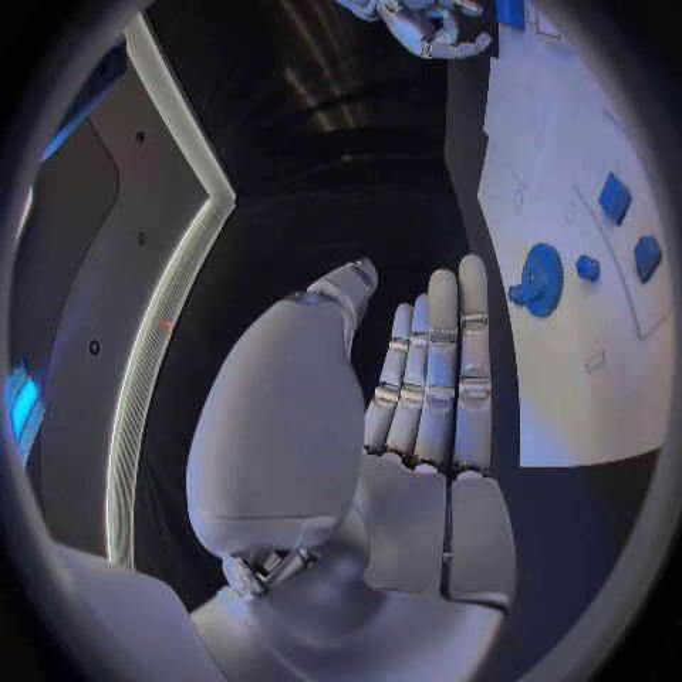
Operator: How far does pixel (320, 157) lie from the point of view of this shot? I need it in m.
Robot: 1.014m
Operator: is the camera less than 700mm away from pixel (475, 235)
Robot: yes
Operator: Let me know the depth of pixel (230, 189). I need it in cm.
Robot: 133.3cm
